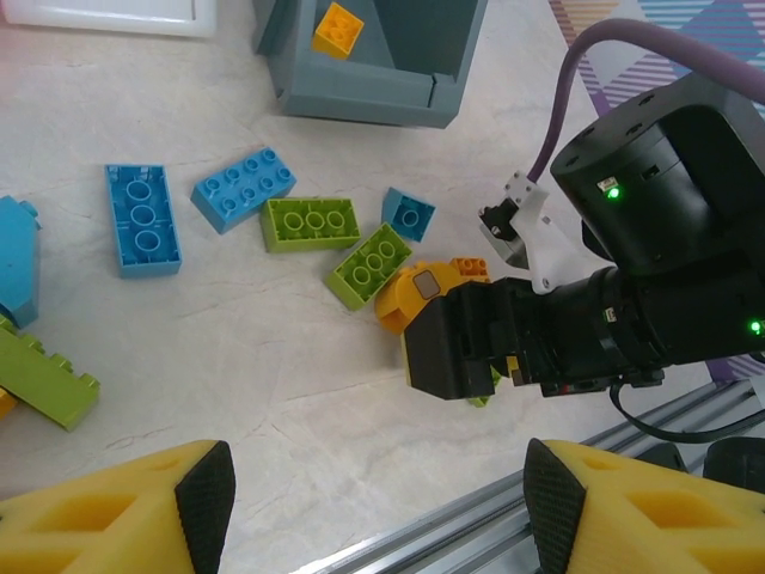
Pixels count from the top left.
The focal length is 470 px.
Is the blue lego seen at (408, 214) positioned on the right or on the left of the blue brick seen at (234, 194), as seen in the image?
right

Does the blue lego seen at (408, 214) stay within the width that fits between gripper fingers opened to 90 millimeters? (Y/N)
Y

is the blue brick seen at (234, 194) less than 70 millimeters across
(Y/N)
Y

